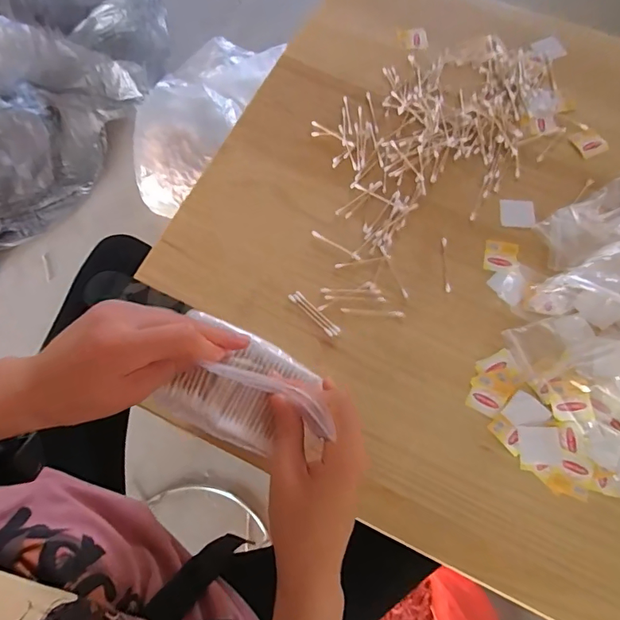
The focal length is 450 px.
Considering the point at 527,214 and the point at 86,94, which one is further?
the point at 86,94

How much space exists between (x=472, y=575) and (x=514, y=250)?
0.371 metres

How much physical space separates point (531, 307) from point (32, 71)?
4.331ft

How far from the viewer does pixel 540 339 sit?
533 mm

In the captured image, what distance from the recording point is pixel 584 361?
0.503m

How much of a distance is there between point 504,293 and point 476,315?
4.3 cm

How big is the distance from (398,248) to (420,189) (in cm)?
9.0

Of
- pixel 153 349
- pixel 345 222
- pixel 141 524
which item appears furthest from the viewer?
pixel 345 222

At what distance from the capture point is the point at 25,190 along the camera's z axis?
4.012 feet

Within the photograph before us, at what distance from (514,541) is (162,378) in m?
0.402

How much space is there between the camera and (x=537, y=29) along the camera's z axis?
67.4cm

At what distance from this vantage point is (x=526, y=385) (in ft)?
1.693

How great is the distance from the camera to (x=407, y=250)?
0.575 meters

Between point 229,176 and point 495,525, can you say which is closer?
point 495,525

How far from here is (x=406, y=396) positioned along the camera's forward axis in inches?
20.25

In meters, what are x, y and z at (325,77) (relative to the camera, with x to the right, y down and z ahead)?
(0.022, -0.336, 0.656)

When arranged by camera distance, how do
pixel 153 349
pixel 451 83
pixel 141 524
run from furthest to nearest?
pixel 451 83 → pixel 141 524 → pixel 153 349

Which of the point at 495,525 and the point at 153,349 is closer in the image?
the point at 153,349

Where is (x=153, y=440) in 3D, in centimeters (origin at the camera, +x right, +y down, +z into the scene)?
(-35.6, 29.8, 103.4)

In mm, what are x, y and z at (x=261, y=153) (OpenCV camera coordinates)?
(-66, -212, 614)

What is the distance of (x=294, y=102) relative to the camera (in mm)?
642

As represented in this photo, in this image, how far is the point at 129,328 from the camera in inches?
10.90

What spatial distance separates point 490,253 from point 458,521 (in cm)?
31.5
